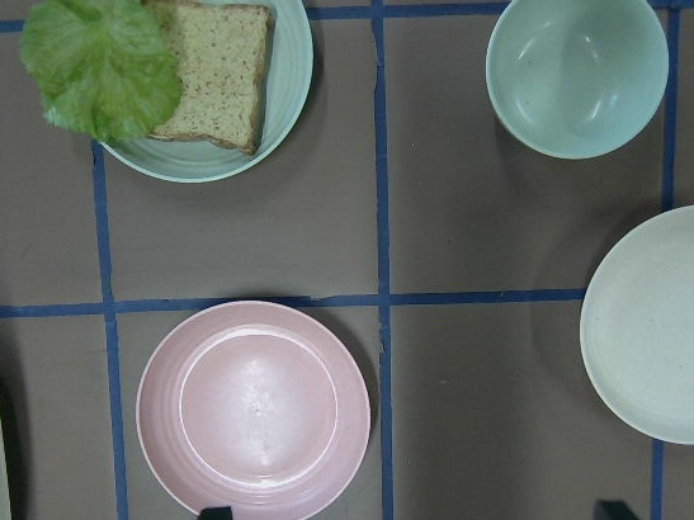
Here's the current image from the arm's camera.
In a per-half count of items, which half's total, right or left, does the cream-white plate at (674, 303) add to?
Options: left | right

right

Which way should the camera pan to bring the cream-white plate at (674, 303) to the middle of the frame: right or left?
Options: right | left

right

